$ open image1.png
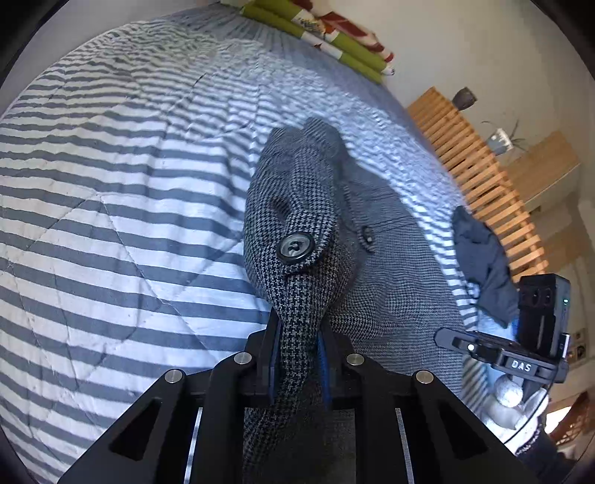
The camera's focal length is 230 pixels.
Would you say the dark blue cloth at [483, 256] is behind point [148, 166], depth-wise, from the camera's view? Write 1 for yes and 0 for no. 1
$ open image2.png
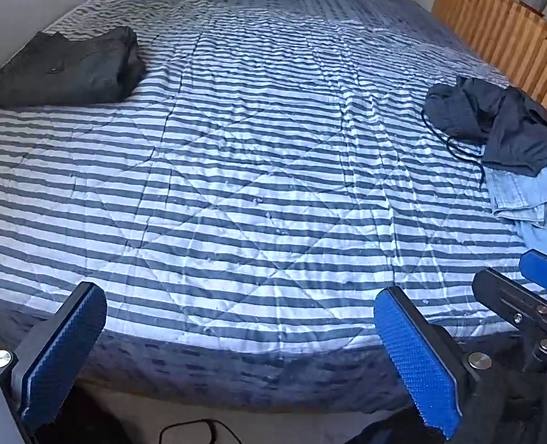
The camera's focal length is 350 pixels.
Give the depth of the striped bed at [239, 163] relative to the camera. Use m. 0.433m.
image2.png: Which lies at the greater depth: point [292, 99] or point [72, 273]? Point [292, 99].
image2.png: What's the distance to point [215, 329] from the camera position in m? 0.299m.
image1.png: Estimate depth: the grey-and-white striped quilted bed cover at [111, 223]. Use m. 0.150m.
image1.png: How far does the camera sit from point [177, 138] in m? 0.218m.
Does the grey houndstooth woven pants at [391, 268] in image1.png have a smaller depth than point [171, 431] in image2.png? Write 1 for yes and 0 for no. 1
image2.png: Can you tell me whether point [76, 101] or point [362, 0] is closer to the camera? Point [76, 101].
